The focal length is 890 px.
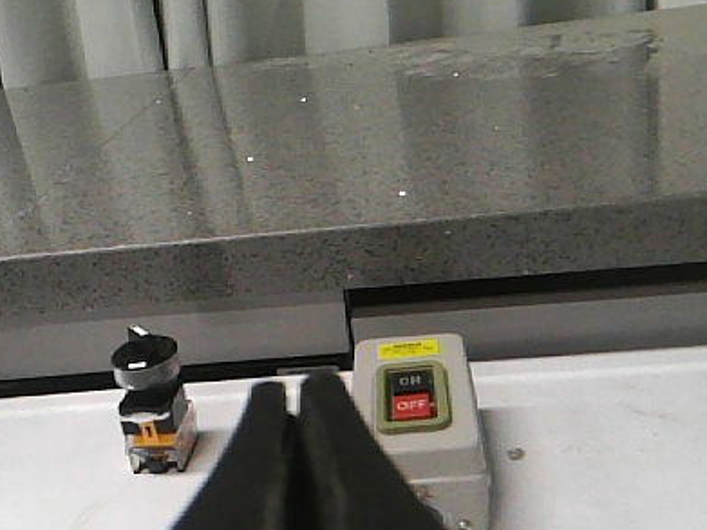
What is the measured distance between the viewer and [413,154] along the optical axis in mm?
628

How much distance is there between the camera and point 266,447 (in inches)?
3.68

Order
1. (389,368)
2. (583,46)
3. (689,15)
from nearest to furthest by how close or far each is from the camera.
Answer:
(389,368) → (583,46) → (689,15)

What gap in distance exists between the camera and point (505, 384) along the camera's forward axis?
1.693ft

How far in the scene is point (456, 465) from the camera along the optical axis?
387 mm

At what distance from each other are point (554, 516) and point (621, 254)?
15.8cm

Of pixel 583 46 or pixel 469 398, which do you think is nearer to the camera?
pixel 469 398

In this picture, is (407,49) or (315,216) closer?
(315,216)

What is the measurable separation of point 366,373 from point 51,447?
19.4 cm

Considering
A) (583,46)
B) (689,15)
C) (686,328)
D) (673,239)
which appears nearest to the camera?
(673,239)

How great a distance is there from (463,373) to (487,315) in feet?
0.34

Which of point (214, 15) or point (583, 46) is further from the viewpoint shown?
point (214, 15)

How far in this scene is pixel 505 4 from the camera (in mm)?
1073

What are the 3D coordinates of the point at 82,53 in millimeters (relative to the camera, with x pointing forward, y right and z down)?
(1121, -352, -274)

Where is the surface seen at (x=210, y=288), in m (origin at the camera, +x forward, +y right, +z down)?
(0.524, -0.084, 0.014)

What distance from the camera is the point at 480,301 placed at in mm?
531

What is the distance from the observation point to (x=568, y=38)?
971 mm

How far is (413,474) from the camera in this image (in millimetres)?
389

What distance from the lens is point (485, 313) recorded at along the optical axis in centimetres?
53.4

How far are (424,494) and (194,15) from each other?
827 mm

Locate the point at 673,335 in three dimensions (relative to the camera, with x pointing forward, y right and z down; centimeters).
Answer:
(53.4, 18.3, 4.0)

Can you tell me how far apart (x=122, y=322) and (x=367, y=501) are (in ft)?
1.57

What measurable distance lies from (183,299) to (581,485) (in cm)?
24.1
